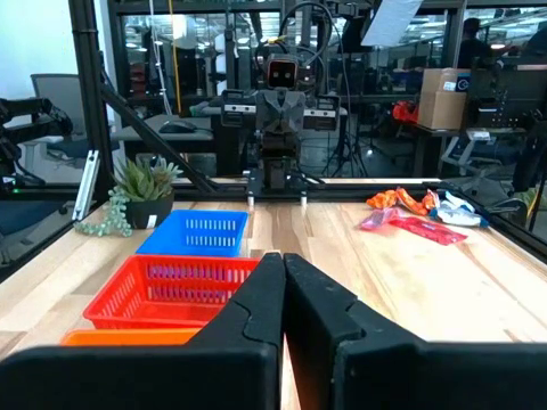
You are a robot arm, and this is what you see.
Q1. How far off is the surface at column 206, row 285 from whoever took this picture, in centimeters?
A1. Roughly 40.6 cm

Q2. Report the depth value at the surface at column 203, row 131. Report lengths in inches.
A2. Roughly 49.1 in

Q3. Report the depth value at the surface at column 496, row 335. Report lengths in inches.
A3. Roughly 15.1 in

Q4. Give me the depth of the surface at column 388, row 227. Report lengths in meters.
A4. Roughly 0.652 m

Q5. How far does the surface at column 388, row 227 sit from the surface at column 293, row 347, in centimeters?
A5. Roughly 59.5 cm

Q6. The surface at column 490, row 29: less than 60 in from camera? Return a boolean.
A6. False

